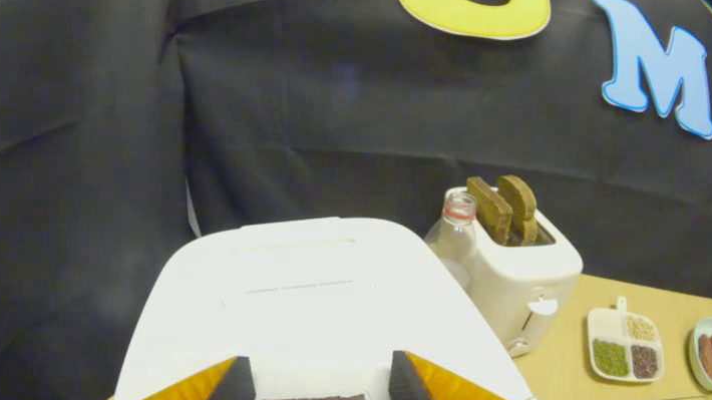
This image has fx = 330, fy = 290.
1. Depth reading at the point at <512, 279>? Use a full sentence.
Along the camera's viewing axis, the point at <512, 279> is 28.7 centimetres out.
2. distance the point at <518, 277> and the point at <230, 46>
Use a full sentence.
Taking depth into account, the point at <518, 277> and the point at <230, 46> are 70.7 centimetres apart.
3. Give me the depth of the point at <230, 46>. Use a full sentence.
Looking through the camera, the point at <230, 46> is about 58.7 centimetres away.
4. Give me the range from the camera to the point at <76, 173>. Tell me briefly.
The depth at the point at <76, 173> is 45.4 centimetres.
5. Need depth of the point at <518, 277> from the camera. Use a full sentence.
The picture puts the point at <518, 277> at a depth of 28.3 centimetres.
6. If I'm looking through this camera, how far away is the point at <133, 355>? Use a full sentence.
Looking through the camera, the point at <133, 355> is about 13.4 centimetres away.
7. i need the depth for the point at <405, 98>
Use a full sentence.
The z-distance from the camera to the point at <405, 98> is 53.0 centimetres.
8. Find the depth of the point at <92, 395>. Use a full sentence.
The camera sees the point at <92, 395> at a depth of 42.6 centimetres.
